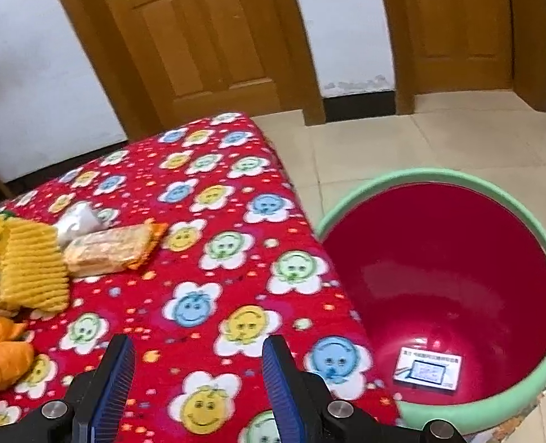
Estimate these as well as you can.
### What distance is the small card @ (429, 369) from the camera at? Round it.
15 in

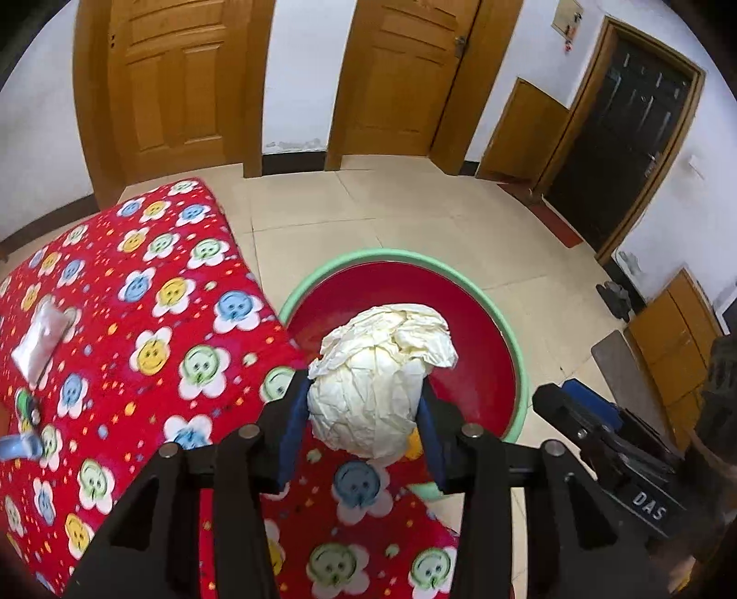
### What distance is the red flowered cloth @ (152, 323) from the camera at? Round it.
7 in

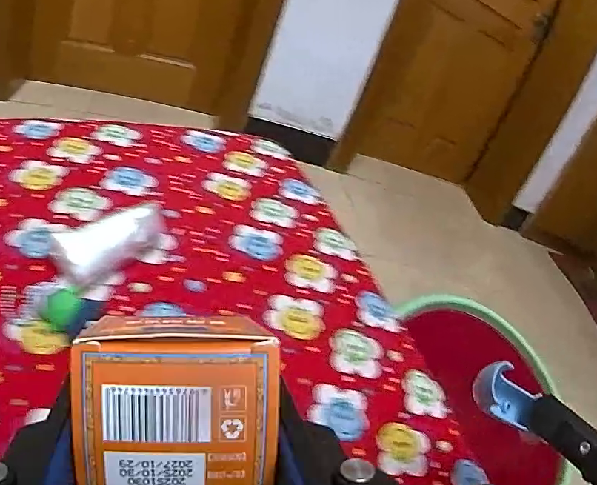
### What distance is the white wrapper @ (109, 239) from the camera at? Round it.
10 in

